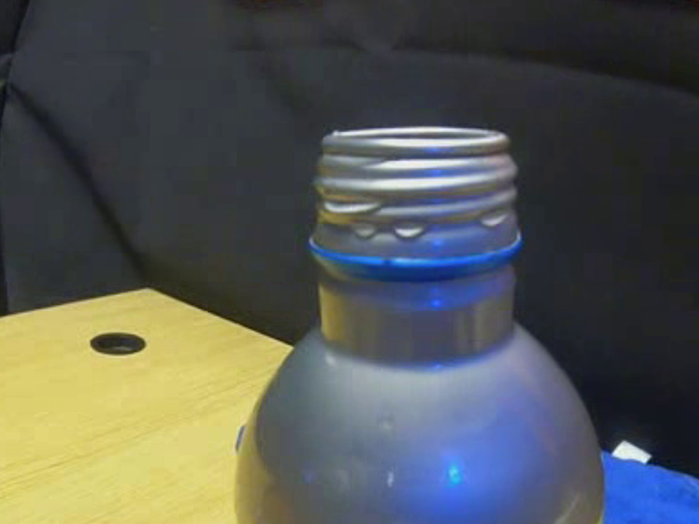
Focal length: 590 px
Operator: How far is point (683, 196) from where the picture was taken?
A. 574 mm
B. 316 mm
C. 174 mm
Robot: B
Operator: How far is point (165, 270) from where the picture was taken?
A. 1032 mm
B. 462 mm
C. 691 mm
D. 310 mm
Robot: C
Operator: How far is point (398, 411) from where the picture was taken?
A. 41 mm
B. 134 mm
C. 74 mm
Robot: C
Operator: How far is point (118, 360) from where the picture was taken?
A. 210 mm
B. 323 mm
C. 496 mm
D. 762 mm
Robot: C
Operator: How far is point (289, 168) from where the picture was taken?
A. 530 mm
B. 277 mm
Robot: A
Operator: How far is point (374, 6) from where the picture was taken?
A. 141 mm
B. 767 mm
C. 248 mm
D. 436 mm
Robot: D
